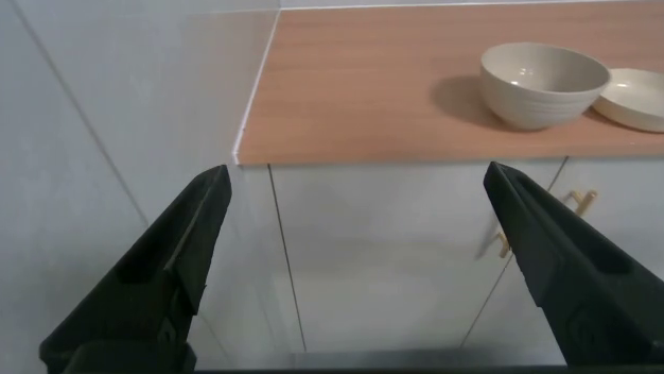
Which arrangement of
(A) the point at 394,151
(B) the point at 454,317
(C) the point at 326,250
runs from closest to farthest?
(A) the point at 394,151 < (C) the point at 326,250 < (B) the point at 454,317

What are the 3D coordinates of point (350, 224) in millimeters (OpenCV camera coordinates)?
(25, 51, 468)

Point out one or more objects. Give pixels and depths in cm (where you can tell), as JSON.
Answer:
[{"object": "cream bowl", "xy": [543, 83]}, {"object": "shallow cream plate", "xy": [640, 99], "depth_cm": 45.8}]

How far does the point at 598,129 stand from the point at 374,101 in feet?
0.874

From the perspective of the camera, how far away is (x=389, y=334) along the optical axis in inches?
28.58

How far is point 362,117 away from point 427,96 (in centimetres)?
11.0

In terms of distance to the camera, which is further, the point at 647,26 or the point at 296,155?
the point at 647,26

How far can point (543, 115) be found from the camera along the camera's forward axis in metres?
0.381

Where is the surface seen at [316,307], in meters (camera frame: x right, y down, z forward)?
(-0.028, 0.220, 0.631)

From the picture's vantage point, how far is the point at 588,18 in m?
0.725

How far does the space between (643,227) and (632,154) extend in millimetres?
189

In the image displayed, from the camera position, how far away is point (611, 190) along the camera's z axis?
43.4 centimetres

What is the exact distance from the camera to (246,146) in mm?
393

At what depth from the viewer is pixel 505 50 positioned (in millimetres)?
460

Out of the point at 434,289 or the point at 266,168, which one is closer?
the point at 266,168

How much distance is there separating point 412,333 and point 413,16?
0.658 meters

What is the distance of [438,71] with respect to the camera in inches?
20.68

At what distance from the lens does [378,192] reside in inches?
16.80
